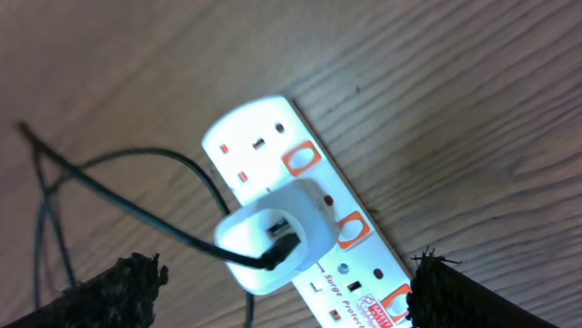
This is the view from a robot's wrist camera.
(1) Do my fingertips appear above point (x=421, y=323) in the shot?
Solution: Yes.
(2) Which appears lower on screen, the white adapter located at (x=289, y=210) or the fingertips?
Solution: The fingertips.
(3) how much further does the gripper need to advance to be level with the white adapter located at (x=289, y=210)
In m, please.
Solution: About 0.059 m.
